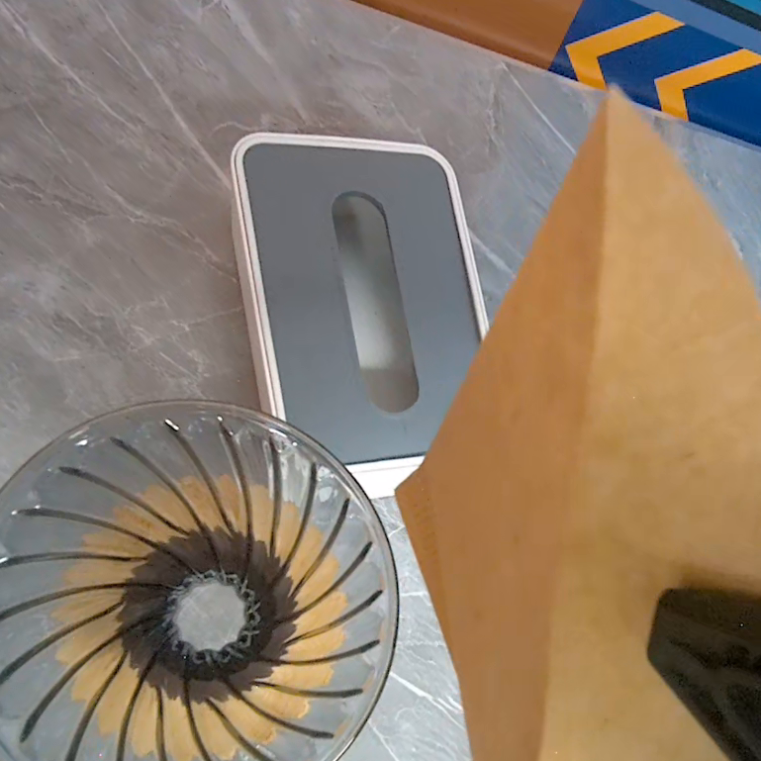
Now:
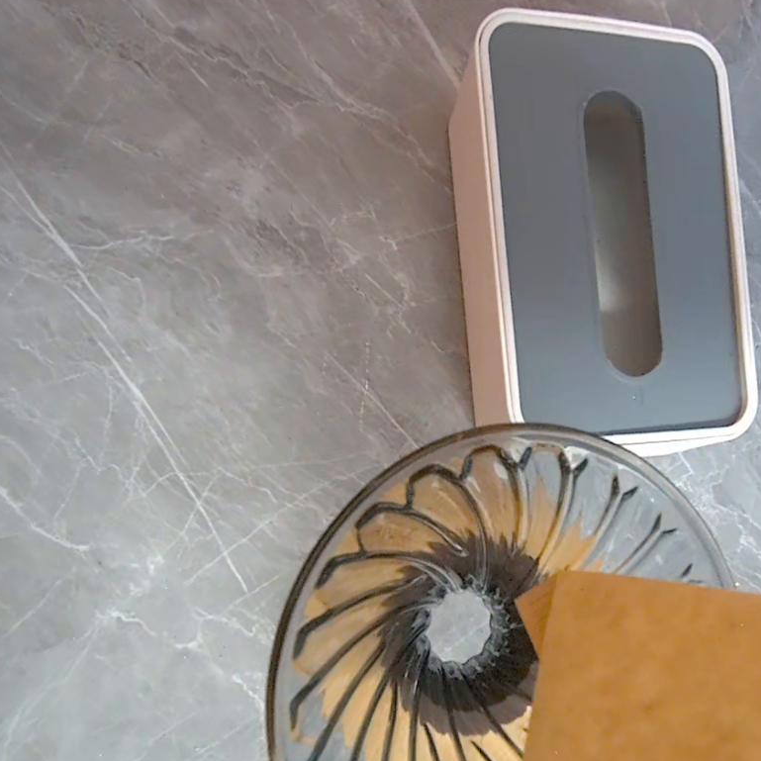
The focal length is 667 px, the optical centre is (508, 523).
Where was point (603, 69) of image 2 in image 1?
[345, 176]
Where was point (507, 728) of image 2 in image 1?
[246, 692]
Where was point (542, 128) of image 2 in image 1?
[295, 220]
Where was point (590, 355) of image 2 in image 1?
[354, 396]
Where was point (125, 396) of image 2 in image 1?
out of view
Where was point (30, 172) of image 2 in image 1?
out of view
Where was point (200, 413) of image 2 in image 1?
out of view
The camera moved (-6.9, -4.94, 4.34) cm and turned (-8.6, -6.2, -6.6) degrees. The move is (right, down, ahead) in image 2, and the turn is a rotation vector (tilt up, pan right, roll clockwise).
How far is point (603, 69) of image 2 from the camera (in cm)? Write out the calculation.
In image 1: (345, 176)
Lens distortion: small, but non-square pixels can throw off triangulation
Depth: about 29.7 cm
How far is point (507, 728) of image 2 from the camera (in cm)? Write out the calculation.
In image 1: (246, 692)
Lens distortion: small, but non-square pixels can throw off triangulation
Depth: about 20.7 cm
